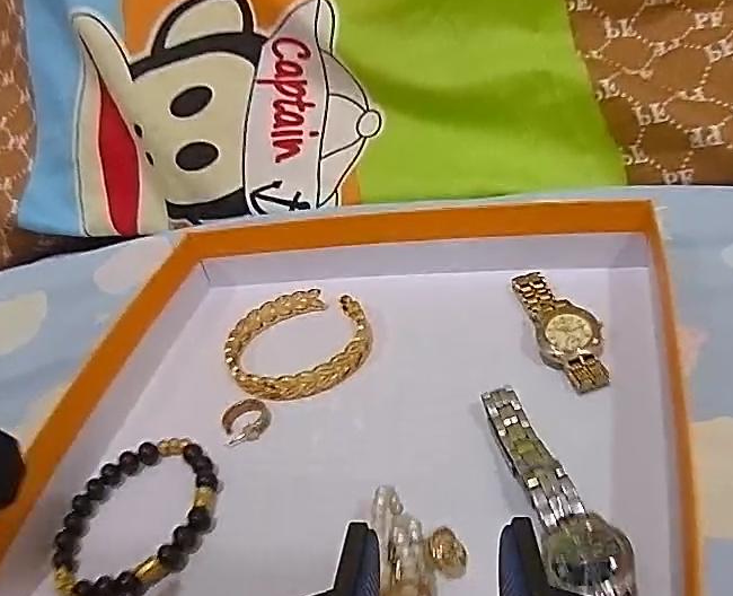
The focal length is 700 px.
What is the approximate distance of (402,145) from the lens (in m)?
0.408

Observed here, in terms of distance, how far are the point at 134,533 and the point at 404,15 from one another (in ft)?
1.041

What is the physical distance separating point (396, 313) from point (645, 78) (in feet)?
0.666

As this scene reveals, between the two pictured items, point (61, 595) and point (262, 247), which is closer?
point (61, 595)

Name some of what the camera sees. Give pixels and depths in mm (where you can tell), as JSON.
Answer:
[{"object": "gold watch", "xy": [564, 333], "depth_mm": 234}, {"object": "black bead bracelet", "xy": [141, 525]}, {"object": "orange-rimmed white box", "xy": [434, 220], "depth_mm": 286}, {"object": "gold bangle", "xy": [299, 339]}, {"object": "silver watch", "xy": [553, 497], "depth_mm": 179}]

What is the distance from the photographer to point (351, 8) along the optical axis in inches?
15.71

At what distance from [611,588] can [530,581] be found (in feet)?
0.244

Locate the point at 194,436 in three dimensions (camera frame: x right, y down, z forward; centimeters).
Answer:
(-6.4, 5.0, 25.0)

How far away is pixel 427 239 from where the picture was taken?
29.1cm

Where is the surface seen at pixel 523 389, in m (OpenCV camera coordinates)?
(0.053, 0.031, 0.229)

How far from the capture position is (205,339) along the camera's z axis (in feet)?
0.981

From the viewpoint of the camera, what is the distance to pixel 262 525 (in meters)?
0.208

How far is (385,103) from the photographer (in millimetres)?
412

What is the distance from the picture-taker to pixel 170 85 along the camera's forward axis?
1.370 feet

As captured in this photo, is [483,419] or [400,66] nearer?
[483,419]

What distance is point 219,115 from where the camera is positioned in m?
0.420

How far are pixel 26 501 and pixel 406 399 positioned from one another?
138mm

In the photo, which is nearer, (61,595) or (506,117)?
(61,595)
